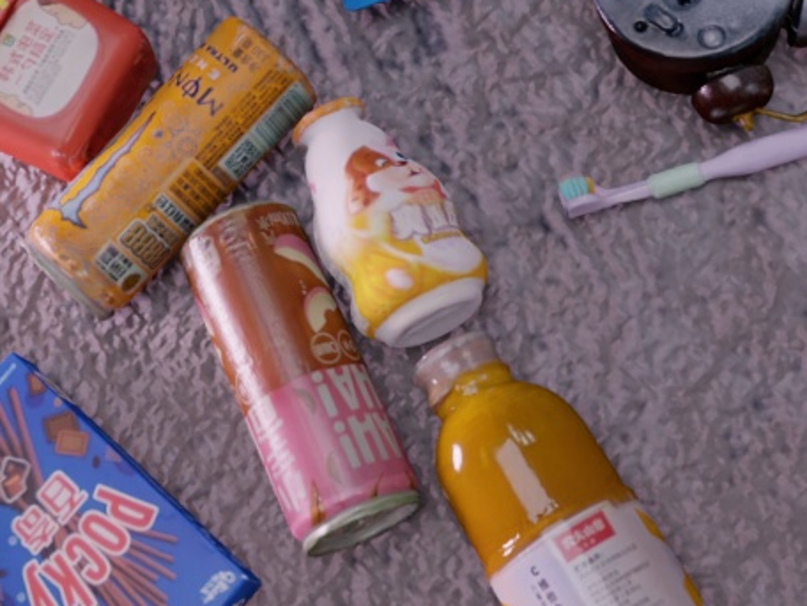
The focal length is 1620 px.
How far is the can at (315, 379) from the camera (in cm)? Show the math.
Opposite edges: (225, 211), (366, 540)
Real size ≈ 15.5 cm
Apparent size = √((366 - 225)² + (540 - 211)²) = 358 px
Depth = focal length × real size / apparent size = 1620 × 15.5 / 358 = 70.1 cm
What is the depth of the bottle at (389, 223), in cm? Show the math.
Opposite edges: (323, 103), (443, 335)
Real size ≈ 11.4 cm
Apparent size = √((443 - 323)² + (335 - 103)²) = 261 px
Depth = focal length × real size / apparent size = 1620 × 11.4 / 261 = 70.8 cm
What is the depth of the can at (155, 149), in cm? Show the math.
Opposite edges: (279, 50), (57, 283)
Real size ≈ 14.9 cm
Apparent size = √((279 - 57)² + (283 - 50)²) = 322 px
Depth = focal length × real size / apparent size = 1620 × 14.9 / 322 = 75.0 cm
